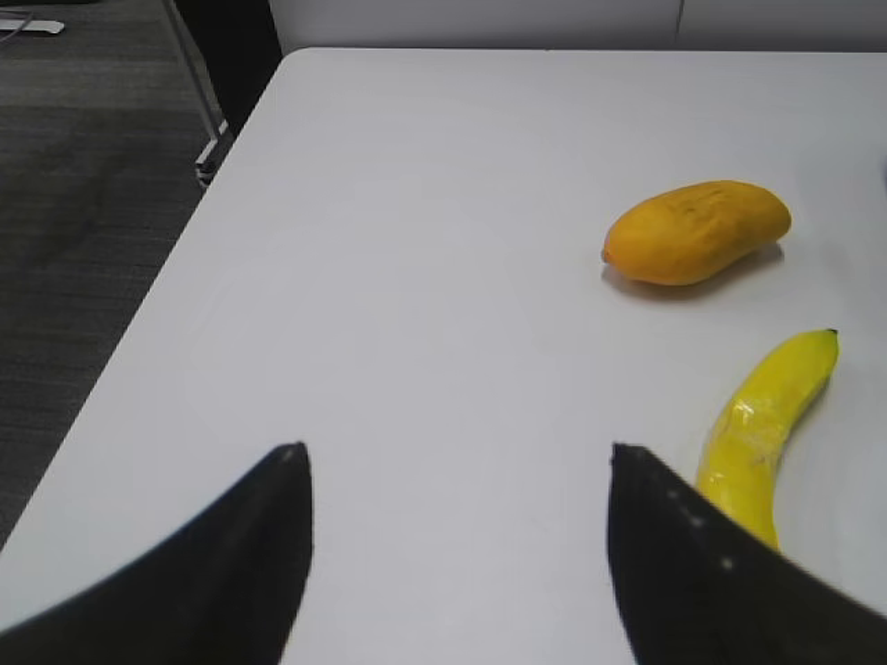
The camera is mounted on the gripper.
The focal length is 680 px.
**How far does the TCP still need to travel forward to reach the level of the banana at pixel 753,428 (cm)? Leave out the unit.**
18.3

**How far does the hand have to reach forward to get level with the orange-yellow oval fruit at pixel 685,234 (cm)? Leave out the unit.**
30.3

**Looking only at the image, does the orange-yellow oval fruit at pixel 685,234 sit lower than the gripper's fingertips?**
no

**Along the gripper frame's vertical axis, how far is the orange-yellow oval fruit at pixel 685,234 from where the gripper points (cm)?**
down by 2.7

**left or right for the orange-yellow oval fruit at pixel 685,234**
right

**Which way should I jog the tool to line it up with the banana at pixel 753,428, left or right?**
right

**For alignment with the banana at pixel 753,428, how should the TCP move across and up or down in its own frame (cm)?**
right by 14.1, then down by 9.2

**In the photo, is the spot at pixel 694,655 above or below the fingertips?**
below

